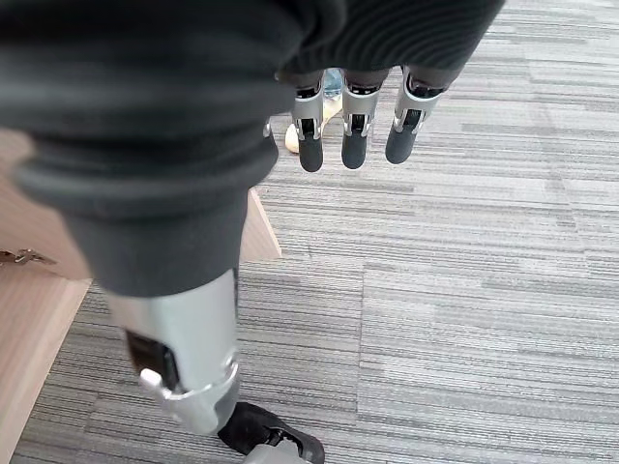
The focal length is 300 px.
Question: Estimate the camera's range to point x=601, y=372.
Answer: 469 millimeters

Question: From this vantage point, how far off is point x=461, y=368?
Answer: 488 millimeters

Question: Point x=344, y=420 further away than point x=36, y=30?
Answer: Yes

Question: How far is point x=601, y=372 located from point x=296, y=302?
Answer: 490 millimeters

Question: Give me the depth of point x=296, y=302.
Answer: 545 millimeters

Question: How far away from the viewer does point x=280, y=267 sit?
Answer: 576 millimeters

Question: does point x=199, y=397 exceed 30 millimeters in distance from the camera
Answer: Yes

